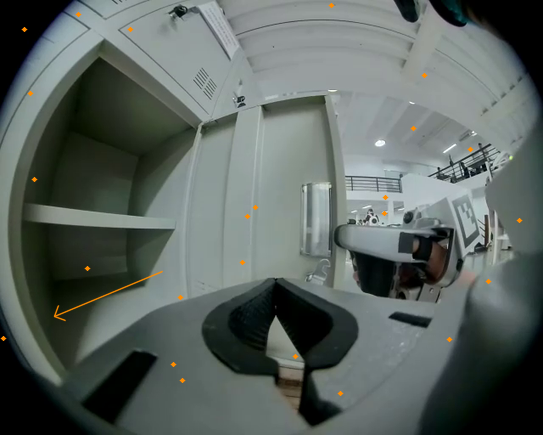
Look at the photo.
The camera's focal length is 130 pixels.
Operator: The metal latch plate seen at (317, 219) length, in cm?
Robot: 8.7
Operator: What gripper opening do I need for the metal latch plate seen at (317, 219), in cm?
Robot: 3.3
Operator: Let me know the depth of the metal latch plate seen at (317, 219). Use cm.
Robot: 14.4
